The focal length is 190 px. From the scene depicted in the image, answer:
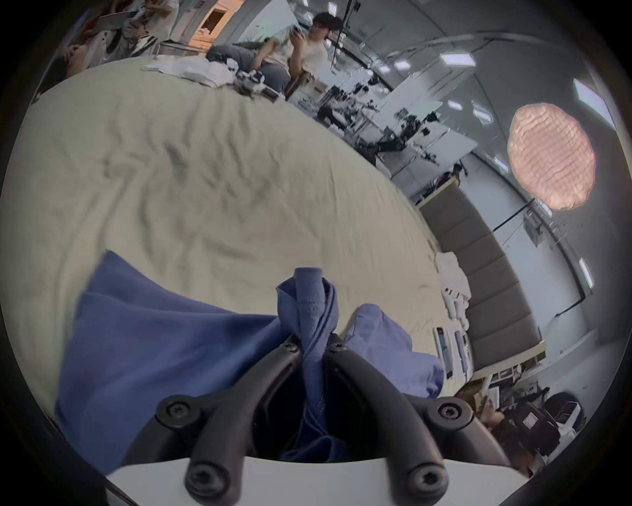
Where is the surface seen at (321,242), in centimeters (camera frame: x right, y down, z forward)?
(0.8, -1.6, 27.8)

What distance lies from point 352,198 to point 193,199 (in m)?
0.377

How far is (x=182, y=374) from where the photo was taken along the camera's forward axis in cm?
8.8

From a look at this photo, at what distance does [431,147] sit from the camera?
2633 millimetres

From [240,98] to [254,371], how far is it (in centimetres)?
65.3

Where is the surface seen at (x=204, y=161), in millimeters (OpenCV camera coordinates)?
(-154, -127, 207)

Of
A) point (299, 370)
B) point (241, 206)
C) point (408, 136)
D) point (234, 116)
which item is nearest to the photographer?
point (299, 370)

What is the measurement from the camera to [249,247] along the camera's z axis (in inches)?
7.54

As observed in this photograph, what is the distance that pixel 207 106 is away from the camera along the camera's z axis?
0.280 m

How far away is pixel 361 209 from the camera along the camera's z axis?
46.2 cm

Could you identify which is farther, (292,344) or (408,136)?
(408,136)

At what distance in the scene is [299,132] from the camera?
507 mm

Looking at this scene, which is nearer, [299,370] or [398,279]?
[299,370]

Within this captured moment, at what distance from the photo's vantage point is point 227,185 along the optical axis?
21.4cm

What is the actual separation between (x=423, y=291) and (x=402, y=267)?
0.366 feet

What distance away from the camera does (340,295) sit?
0.799ft

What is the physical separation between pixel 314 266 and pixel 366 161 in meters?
0.900

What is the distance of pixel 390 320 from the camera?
10.75 inches

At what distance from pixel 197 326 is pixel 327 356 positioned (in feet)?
0.328

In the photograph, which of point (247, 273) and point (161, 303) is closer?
point (161, 303)

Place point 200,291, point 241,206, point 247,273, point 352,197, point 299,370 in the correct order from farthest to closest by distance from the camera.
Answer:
point 352,197, point 241,206, point 247,273, point 200,291, point 299,370

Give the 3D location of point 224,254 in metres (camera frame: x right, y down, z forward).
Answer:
(-0.089, 0.001, 0.169)

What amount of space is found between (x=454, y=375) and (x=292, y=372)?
594mm
